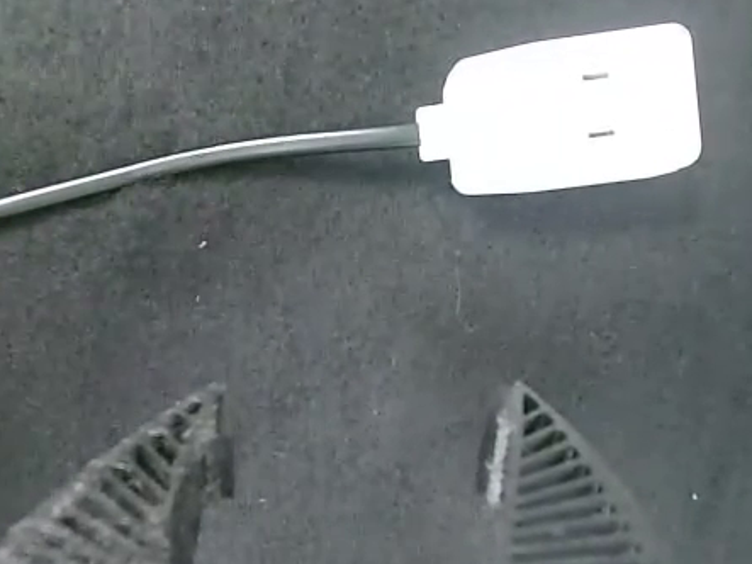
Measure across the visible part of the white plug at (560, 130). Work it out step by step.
Actual size: about 3.1 cm
Edge pixels: (548, 41), (568, 188)
Size in pixels = sqrt((568 - 548)^2 + (188 - 41)^2) = 148 px
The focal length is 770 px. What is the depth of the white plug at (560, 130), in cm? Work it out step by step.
Depth = focal length * actual size / size in pixels = 770 * 3.1 / 148 = 16.1 cm
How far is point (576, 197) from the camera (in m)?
0.178
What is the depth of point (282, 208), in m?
0.182
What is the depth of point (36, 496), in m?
0.186
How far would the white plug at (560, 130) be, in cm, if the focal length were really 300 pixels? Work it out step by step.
Depth = focal length * actual size / size in pixels = 300 * 3.1 / 148 = 6.3 cm
